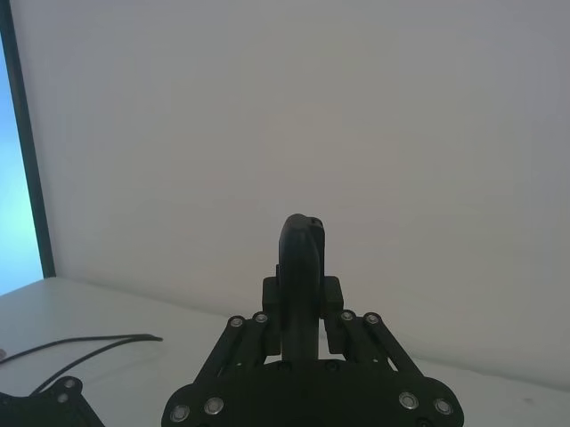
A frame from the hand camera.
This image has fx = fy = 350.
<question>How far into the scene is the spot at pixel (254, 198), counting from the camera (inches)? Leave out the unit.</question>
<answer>21.7</answer>
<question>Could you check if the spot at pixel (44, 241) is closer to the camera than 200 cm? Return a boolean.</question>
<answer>True</answer>
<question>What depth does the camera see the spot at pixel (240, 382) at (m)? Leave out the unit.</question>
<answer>0.106</answer>
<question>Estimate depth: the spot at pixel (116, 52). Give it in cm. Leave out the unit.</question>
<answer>57.5</answer>
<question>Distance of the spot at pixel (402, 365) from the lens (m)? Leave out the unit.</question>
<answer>0.121</answer>
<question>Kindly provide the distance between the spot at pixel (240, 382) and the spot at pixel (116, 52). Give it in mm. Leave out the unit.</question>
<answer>627</answer>
